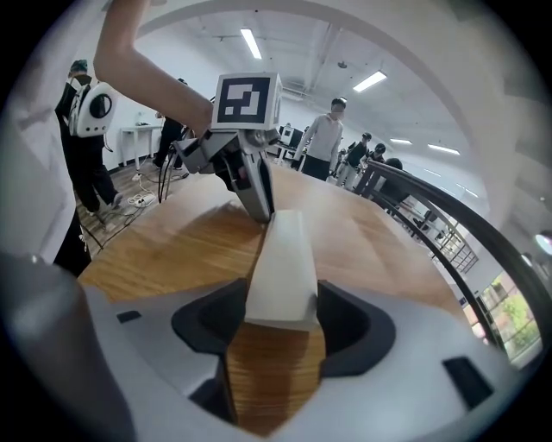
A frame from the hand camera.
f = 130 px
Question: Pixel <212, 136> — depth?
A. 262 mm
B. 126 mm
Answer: B. 126 mm

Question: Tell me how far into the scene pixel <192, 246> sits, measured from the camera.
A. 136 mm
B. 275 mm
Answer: A. 136 mm

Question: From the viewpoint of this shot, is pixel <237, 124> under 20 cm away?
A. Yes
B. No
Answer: A. Yes

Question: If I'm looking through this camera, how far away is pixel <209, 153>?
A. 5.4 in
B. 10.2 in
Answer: A. 5.4 in

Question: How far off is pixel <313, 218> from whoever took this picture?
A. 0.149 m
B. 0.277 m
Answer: B. 0.277 m

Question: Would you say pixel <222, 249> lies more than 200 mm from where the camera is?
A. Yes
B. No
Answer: B. No

